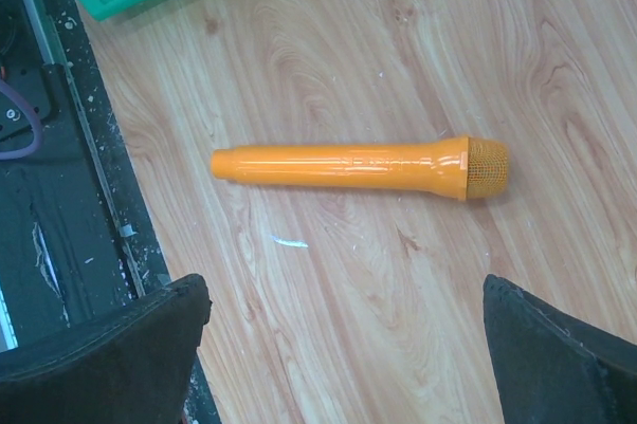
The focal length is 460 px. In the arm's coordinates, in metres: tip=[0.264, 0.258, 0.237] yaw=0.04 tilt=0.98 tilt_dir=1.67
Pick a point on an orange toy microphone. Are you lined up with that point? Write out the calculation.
Orange toy microphone: pixel (454, 167)
Going straight down, the gripper lands at: (380, 281)
Error right in the picture ≈ 0.057 m
Error up in the picture ≈ 0.081 m
Picture right, in the arm's axes = (cos(yaw), sin(yaw)) = (cos(0.04), sin(0.04)) = (0.999, 0.040)
Picture up, in the arm's axes = (-sin(yaw), cos(yaw)) = (-0.040, 0.999)
Move = error right × picture right + error up × picture up = 0.057 × (0.999, 0.040) + 0.081 × (-0.040, 0.999) = (0.054, 0.083) m
New position = tip + move = (0.264, 0.258) + (0.054, 0.083) = (0.318, 0.341) m
Distance to move = √(0.054² + 0.083²) = 0.099 m
Lined up (within 0.02 m)? 0.099 ≥ 0.02, so no
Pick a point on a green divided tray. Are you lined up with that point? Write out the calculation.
Green divided tray: pixel (111, 2)
Going straight down, the gripper lands at: (380, 281)
Error right in the picture ≈ -0.226 m
Error up in the picture ≈ 0.239 m
Picture right, in the arm's axes = (cos(yaw), sin(yaw)) = (cos(0.04), sin(0.04)) = (0.999, 0.040)
Picture up, in the arm's axes = (-sin(yaw), cos(yaw)) = (-0.040, 0.999)
Move = error right × picture right + error up × picture up = -0.226 × (0.999, 0.040) + 0.239 × (-0.040, 0.999) = (-0.235, 0.230) m
New position = tip + move = (0.264, 0.258) + (-0.235, 0.230) = (0.029, 0.488) m
Distance to move = √((-0.235)² + 0.230²) = 0.329 m
Lined up (within 0.02 m)? 0.329 ≥ 0.02, so no
